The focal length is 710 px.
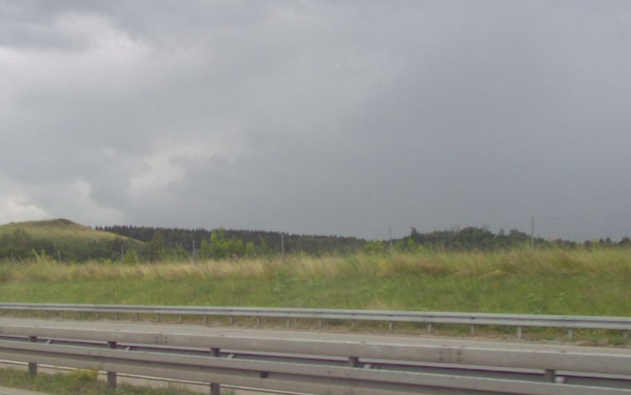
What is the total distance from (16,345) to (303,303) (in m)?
16.5

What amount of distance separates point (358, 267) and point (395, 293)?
2.67 m

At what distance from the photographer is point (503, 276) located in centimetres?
2418

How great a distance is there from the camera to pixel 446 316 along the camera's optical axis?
21622 mm

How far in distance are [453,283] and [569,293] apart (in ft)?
12.3

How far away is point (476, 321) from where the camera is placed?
69.1 feet

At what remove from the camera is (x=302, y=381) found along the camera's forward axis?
760cm

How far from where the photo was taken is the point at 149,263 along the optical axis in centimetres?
3485

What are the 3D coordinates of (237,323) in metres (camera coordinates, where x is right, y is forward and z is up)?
(-2.94, 26.52, -4.62)

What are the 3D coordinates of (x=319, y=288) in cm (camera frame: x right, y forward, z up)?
(10, 2732, -339)

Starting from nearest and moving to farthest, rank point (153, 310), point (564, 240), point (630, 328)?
point (630, 328) → point (564, 240) → point (153, 310)

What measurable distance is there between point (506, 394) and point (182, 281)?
2713cm

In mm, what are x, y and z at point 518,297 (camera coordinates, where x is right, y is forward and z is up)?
(6175, 22804, -3039)

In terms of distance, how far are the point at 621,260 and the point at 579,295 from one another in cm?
195

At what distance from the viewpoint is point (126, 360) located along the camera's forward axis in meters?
9.16

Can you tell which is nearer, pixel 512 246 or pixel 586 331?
pixel 586 331

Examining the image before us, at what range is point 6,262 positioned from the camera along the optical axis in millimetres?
42759

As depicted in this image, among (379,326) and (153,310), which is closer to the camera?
(379,326)

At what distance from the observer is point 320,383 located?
7.41 metres

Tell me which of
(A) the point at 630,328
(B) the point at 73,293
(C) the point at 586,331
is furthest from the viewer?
(B) the point at 73,293

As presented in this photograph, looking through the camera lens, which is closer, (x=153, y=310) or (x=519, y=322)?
(x=519, y=322)

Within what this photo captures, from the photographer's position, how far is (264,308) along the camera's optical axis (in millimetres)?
27304

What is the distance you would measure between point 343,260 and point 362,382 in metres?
21.1
